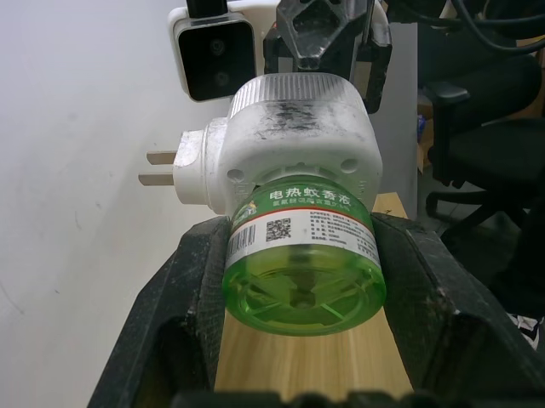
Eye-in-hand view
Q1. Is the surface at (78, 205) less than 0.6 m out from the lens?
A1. yes

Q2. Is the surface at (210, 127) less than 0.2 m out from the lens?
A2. yes

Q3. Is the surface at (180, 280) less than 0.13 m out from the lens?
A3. yes

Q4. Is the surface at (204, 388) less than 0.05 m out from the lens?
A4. no

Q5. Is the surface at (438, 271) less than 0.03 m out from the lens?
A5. no

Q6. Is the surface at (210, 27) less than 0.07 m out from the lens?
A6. no

